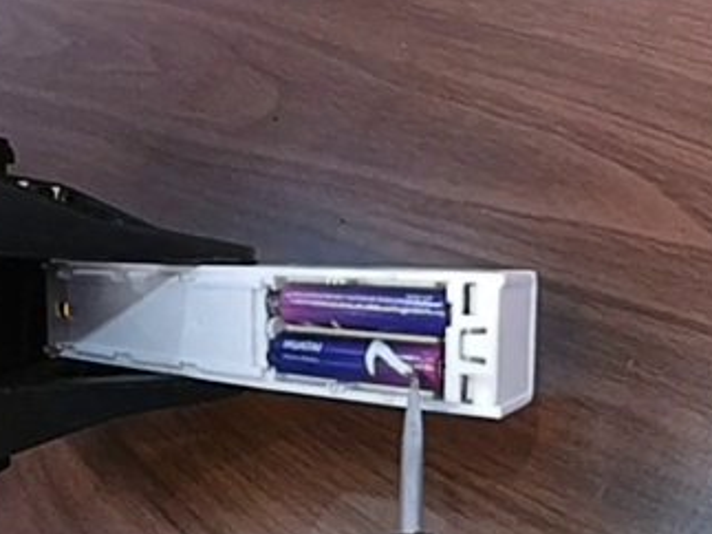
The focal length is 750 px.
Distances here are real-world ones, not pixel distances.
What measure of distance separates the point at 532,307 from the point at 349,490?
0.084 metres

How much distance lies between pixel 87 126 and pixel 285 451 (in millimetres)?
213

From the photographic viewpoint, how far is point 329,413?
22.0 cm

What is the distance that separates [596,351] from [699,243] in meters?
0.044

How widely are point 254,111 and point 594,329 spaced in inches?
6.62

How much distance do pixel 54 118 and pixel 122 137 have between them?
67mm

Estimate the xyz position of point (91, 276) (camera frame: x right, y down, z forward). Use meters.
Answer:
(-0.075, 0.002, 0.205)

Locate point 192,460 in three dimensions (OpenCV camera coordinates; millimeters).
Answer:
(-53, 62, 232)

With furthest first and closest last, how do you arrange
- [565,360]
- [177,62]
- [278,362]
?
[177,62] > [565,360] > [278,362]

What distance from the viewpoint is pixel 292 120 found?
0.944 ft

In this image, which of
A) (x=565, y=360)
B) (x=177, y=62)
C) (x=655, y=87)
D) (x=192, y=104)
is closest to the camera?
(x=565, y=360)

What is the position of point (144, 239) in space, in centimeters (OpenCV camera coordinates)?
(-5.3, -0.7, 18.3)

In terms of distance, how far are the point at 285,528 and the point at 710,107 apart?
0.184 meters

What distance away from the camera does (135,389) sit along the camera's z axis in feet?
0.604

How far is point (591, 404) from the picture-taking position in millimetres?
188

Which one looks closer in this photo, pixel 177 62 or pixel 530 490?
pixel 530 490

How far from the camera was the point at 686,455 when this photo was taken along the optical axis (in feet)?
0.561

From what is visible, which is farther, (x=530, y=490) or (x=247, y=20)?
(x=247, y=20)

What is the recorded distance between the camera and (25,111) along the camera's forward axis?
1.279 ft

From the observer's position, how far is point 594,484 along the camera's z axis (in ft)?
0.583

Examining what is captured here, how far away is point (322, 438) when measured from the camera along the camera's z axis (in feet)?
0.710

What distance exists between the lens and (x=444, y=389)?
151 millimetres

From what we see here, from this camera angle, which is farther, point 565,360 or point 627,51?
point 627,51
